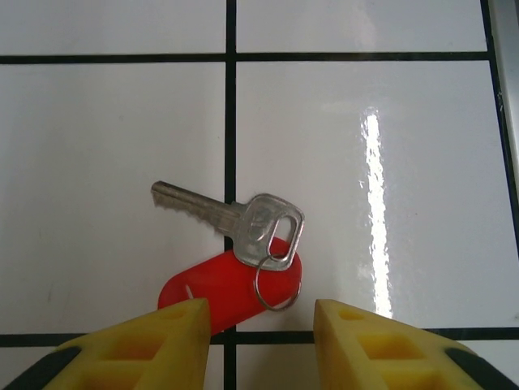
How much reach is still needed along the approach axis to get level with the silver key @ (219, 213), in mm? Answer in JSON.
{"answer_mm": 27}
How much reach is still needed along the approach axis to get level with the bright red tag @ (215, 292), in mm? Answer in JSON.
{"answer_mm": 10}
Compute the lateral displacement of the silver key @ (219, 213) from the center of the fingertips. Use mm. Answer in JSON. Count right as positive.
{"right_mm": -15}
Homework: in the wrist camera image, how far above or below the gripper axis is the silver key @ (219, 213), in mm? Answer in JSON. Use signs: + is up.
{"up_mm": 19}
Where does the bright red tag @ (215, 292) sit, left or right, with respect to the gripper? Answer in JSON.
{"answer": "left"}
